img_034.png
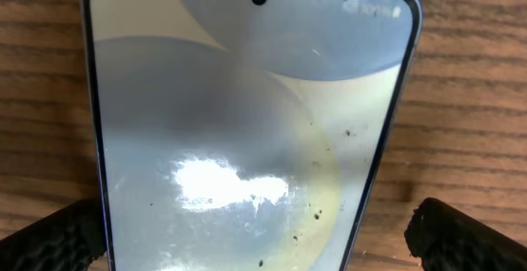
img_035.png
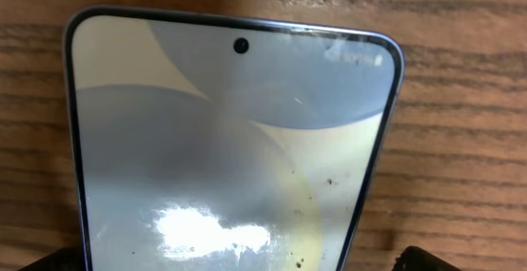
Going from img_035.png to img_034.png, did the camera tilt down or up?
down
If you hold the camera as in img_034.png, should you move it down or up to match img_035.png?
up
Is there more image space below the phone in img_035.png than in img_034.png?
no
